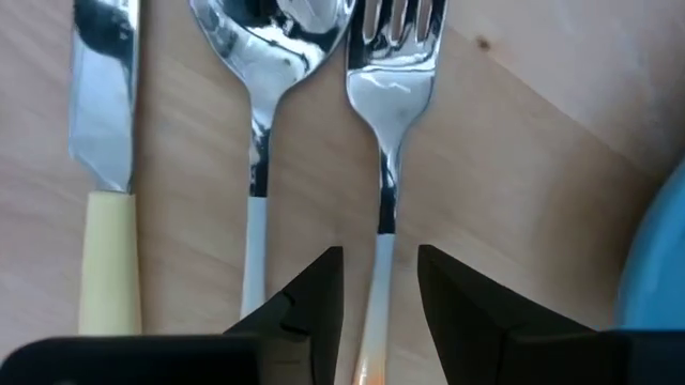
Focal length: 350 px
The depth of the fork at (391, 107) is 3.9 inches.
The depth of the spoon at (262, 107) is 3.8 inches.
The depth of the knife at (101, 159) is 3.7 inches.
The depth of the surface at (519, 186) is 4.5 inches.
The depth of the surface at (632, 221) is 4.7 inches.
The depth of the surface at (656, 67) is 4.2 inches.
